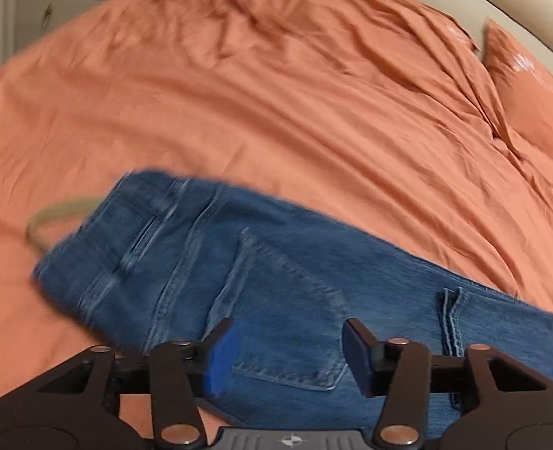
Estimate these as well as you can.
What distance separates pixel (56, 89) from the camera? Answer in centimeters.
41.3cm
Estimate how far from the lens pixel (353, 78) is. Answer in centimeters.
76.4cm
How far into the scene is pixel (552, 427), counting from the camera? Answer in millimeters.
49mm
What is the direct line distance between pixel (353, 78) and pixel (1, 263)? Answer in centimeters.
73.8cm
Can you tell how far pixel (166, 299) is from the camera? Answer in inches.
11.3in
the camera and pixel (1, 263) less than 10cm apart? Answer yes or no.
no
